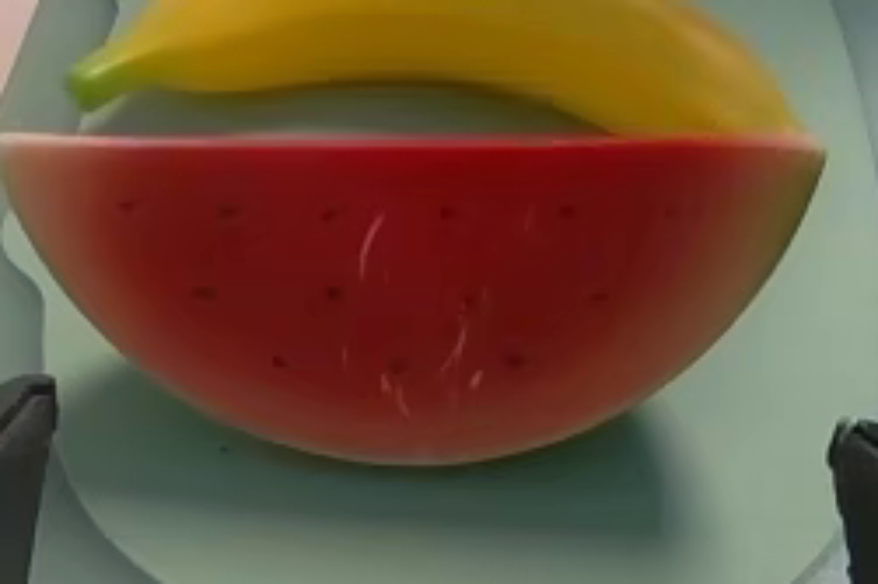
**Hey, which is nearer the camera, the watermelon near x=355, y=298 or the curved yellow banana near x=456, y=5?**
watermelon

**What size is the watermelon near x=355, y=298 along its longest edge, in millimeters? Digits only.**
109

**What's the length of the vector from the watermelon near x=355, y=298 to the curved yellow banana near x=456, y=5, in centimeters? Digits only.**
12.1

